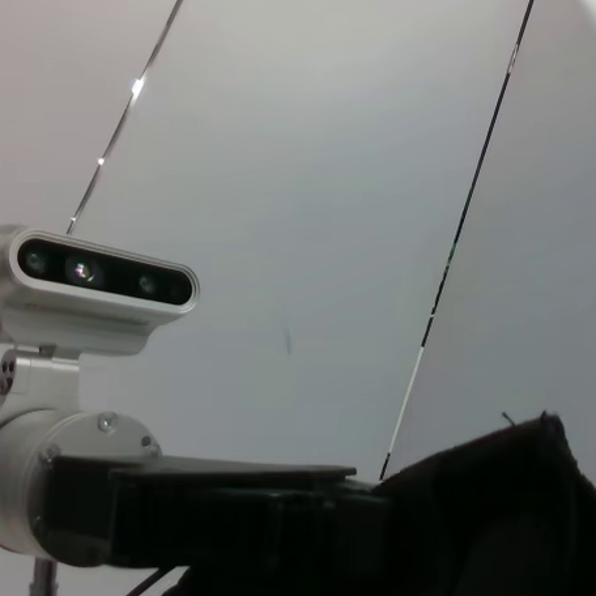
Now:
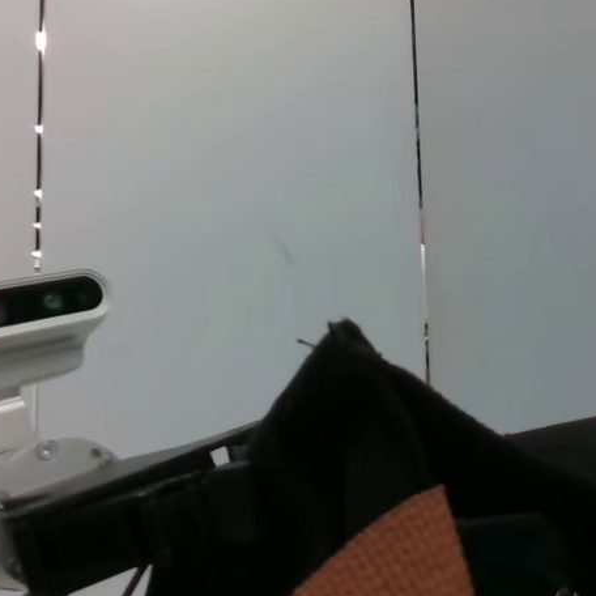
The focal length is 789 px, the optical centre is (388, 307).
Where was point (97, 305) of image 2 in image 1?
[183, 303]
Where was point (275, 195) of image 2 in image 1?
[303, 273]
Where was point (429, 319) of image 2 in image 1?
[400, 445]
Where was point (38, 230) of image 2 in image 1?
[72, 222]
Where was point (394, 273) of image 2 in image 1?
[383, 388]
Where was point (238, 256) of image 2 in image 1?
[246, 315]
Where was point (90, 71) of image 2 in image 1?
[184, 97]
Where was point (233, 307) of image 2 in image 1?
[220, 361]
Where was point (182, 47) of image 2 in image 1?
[275, 111]
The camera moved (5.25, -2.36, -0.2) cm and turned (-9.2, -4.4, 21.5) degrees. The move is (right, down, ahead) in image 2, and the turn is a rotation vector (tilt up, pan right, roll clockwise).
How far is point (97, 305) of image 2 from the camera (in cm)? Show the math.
Match in image 1: (183, 303)
Lens distortion: small
Corrected for the turn = (183, 303) rotated by (9.2, 4.4, -21.5) degrees = (233, 243)
Parallax in x = 233 - 97 = 136 px
Pixels from centre = 233 - 388 = -155 px
Depth = (focal length * move right - pixels from centre * move ahead) / parallax = (789 * 5.25 - (-155) * (-0.2)) / 136 = (4142.25 - 31) / 136 = 4111.25 / 136 = 30.2 cm
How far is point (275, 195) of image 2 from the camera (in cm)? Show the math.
Match in image 1: (303, 273)
Lens distortion: small
Corrected for the turn = (303, 273) rotated by (9.2, 4.4, -21.5) degrees = (331, 171)
Parallax in x = 331 - 275 = 56 px
Pixels from centre = 331 - 388 = -57 px
Depth = (focal length * move right - pixels from centre * move ahead) / parallax = (789 * 5.25 - (-57) * (-0.2)) / 56 = (4142.25 - 11.4) / 56 = 4130.85 / 56 = 73.8 cm
